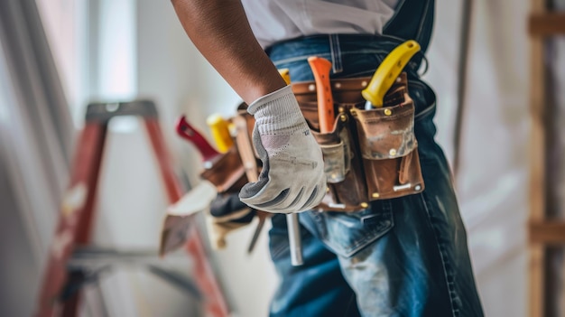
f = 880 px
What's the physical length of the jeans belt loop?
Answer:
About 0.06 m.
Planning a pinch grasp on the brown leather tool pouch at <365, 144>: how wide is it?
Answer:
About 0.19 m.
Planning a pinch grasp: is the yellow-handled tool at <388, 73> narrower than the 0.048 m finger gap?
Answer:
Yep.
What's the depth of the yellow-handled tool at <388, 73> in this frame?
Answer:
About 1.27 m.
Check whether the width of the jeans belt loop is under 0.03 m.
Answer:
Yep.
